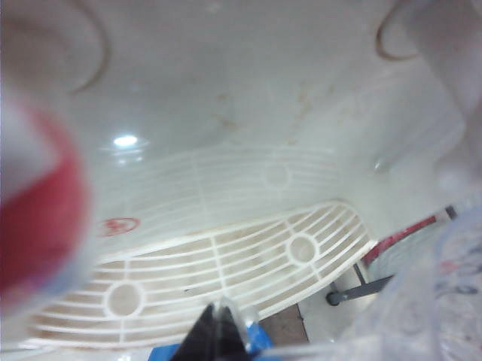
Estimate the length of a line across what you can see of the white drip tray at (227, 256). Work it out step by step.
Physical size: about 23.0 cm
Edges: (29, 330), (368, 236)
Apparent size = sqrt((368 - 29)^2 + (330 - 236)^2) = 352 px
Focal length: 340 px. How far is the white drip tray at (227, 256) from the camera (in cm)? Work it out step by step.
Distance = focal length * physical size / apparent size = 340 * 23.0 / 352 = 22.2 cm
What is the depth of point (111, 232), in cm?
18.7
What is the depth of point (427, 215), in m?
0.206
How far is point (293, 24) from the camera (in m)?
0.085
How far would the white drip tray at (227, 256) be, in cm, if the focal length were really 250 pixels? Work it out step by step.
Distance = focal length * physical size / apparent size = 250 * 23.0 / 352 = 16.3 cm
